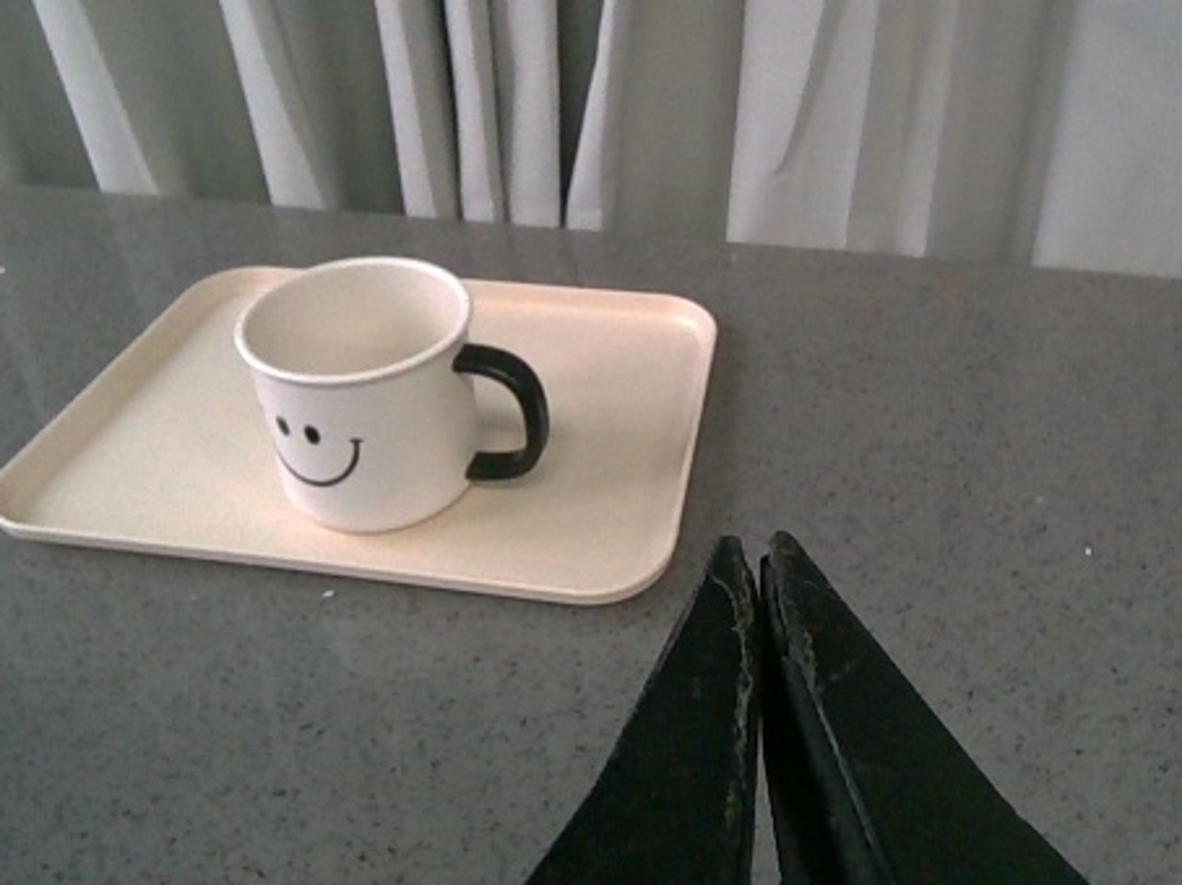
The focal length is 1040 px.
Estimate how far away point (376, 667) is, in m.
0.384
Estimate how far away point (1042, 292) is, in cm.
62.2
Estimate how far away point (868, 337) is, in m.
0.579
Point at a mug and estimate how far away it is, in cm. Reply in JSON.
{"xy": [355, 347], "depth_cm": 47.5}
